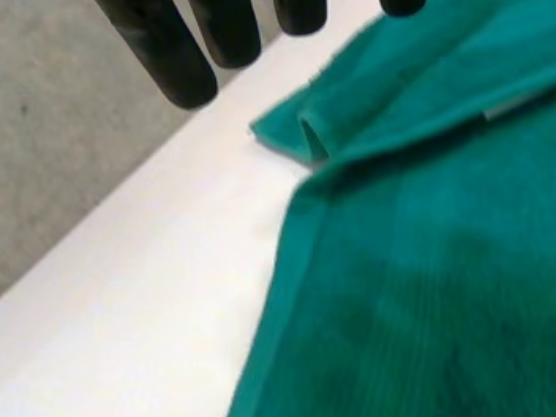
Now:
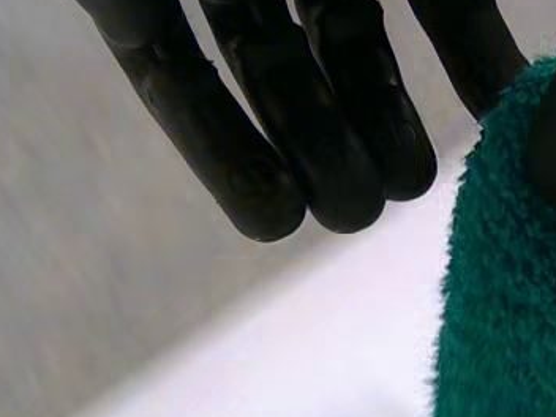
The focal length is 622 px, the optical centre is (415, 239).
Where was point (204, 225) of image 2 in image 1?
[98, 47]
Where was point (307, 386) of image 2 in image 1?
[234, 179]
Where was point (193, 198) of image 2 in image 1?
[78, 18]
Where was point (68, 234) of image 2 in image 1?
out of view
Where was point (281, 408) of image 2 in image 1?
[214, 202]
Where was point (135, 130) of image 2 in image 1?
out of view
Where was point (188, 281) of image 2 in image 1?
[96, 109]
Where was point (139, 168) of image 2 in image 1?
out of view
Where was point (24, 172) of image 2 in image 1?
out of view
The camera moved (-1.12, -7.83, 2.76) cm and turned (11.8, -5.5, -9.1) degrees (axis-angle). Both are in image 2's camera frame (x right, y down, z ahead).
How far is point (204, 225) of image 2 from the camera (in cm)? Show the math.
Match in image 1: (98, 47)
Lens distortion: small
With the camera's turn undone = (98, 47) rotated by (-11.8, 5.5, 9.1) degrees = (204, 146)
Disparity in y = 146 − 225 = -79 px
Pixels from centre = 146 − 239 = -93 px
Depth = (focal length × move down − pixels from centre × move ahead) ÷ disparity = (622 × (-7.83) − (-93) × 2.76) ÷ (-79) = (-4870.26 − (-256.68)) ÷ (-79) = -4613.58 ÷ (-79) = 58.4 cm
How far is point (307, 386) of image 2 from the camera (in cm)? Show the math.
Match in image 1: (234, 179)
Lens distortion: small
With the camera's turn undone = (234, 179) rotated by (-11.8, 5.5, 9.1) degrees = (299, 284)
Disparity in y = 284 − 386 = -102 px
Pixels from centre = 284 − 239 = 45 px
Depth = (focal length × move down − pixels from centre × move ahead) ÷ disparity = (622 × (-7.83) − 45 × 2.76) ÷ (-102) = (-4870.26 − 124.2) ÷ (-102) = -4994.46 ÷ (-102) = 49.0 cm
